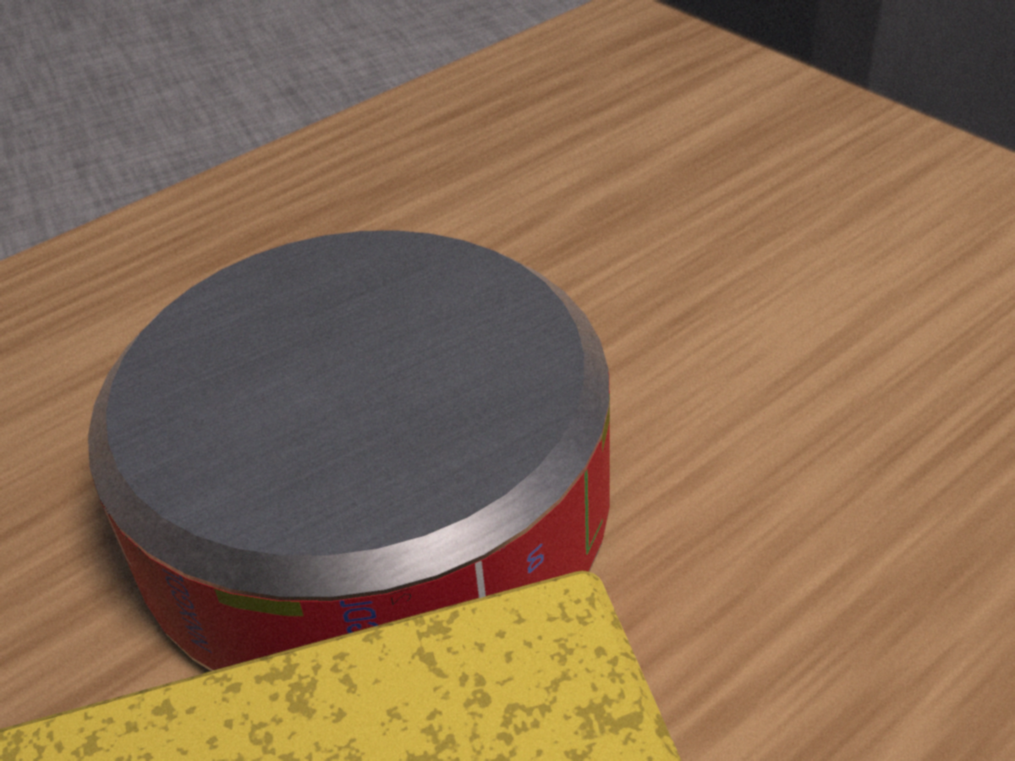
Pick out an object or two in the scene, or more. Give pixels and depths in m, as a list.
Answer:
- can [352,441]: 0.177 m

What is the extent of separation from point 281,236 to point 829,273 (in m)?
0.127

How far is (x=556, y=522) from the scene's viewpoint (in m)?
0.174

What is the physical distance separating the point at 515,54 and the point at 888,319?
14.8cm

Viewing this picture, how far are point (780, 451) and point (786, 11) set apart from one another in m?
2.194

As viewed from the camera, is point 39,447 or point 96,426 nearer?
point 96,426

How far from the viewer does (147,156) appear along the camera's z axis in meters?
0.310

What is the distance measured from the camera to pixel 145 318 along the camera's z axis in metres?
0.258

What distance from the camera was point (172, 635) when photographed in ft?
0.611

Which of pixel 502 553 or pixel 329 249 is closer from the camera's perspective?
pixel 502 553

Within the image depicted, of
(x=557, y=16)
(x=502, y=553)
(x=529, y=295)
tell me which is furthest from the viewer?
(x=557, y=16)

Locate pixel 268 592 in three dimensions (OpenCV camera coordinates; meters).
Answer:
(-0.033, 0.029, 0.161)

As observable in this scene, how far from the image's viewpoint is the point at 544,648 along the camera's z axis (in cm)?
15.0

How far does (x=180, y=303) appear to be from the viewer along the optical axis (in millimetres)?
204

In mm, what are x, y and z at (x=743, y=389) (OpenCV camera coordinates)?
(47, 2, 231)

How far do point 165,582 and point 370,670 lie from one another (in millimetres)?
41

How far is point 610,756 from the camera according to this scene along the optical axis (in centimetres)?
13.8

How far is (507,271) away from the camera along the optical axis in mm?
205
